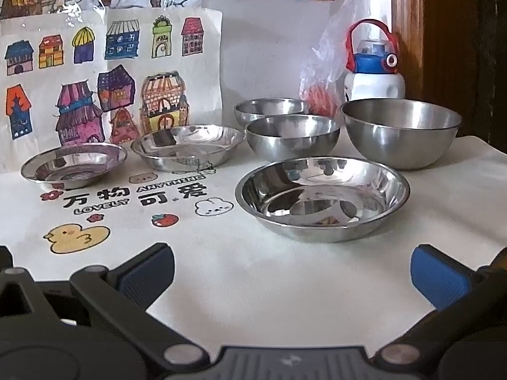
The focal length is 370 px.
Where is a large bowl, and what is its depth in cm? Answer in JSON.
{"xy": [400, 133], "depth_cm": 41.7}
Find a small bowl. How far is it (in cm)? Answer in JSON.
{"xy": [78, 165], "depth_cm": 48.4}
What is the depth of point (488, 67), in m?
0.78
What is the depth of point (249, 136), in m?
0.47
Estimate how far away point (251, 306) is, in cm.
23.9
